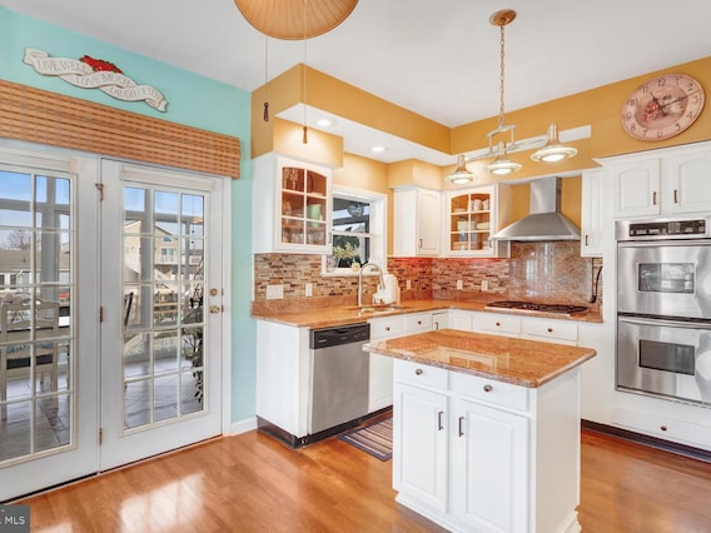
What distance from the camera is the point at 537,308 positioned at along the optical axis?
151 inches

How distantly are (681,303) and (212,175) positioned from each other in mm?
3663

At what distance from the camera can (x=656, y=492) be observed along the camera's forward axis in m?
2.45

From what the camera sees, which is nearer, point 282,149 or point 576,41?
point 576,41

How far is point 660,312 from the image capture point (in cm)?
304

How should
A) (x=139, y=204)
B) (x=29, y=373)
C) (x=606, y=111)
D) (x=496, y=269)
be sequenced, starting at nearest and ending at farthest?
1. (x=29, y=373)
2. (x=139, y=204)
3. (x=606, y=111)
4. (x=496, y=269)

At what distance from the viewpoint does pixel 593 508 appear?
2.26m

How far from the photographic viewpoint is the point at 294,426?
9.73 ft

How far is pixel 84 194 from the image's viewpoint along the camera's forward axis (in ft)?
8.20

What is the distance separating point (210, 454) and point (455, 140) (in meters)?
3.75

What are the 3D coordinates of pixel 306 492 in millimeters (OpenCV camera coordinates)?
(-302, 1370, 2387)

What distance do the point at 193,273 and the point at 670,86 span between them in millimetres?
3842

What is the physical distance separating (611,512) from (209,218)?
10.6ft

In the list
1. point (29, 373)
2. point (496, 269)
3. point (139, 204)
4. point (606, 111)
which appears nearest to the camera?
point (29, 373)

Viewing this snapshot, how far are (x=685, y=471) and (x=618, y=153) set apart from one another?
7.62 ft

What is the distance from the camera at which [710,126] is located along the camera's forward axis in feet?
9.24

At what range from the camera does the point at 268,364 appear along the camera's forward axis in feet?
10.7

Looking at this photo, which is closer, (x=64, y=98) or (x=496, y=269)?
(x=64, y=98)

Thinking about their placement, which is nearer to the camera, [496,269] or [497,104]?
[497,104]

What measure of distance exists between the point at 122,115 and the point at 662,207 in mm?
3922

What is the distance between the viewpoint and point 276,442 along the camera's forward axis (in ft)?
10.1

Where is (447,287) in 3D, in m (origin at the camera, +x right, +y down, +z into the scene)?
(1.17, 0.26, 5.09)

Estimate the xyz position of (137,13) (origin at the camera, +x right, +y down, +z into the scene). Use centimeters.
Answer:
(-129, -150, 230)
